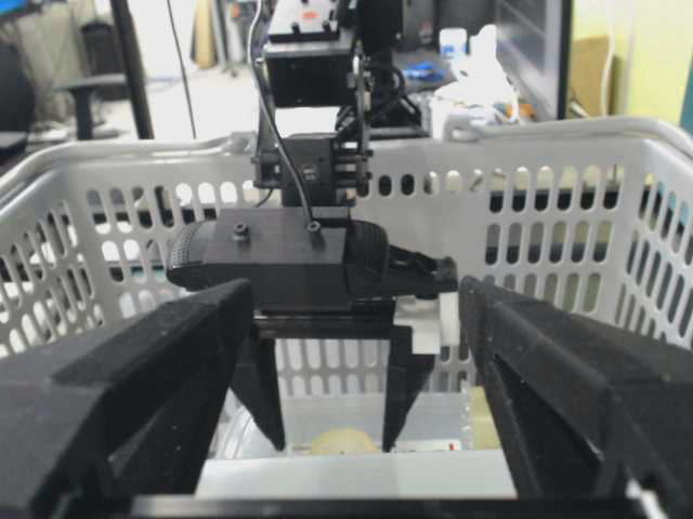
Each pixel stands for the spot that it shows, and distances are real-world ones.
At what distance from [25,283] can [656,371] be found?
14.67 inches

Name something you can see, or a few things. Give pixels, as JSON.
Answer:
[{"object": "tape", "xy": [344, 441]}]

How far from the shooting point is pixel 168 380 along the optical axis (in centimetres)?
10.5

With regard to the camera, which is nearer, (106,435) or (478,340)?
(106,435)

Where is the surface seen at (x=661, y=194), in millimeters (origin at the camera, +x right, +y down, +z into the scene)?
(184, -44, 407)

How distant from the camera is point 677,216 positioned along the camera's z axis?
0.376 metres

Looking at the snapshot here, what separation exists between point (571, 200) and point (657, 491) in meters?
0.389

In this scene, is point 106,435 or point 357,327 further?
point 357,327

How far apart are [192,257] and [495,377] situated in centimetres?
18.3

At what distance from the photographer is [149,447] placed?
121mm

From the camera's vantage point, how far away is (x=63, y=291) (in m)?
0.433

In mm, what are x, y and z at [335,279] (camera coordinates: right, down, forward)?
(-3, 4, 282)

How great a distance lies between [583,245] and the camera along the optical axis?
46.4 cm

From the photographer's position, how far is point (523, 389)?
0.128 metres

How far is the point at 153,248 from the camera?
477mm

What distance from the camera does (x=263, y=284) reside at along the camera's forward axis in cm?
28.8

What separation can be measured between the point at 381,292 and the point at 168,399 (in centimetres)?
19.4

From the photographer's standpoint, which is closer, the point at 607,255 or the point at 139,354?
the point at 139,354
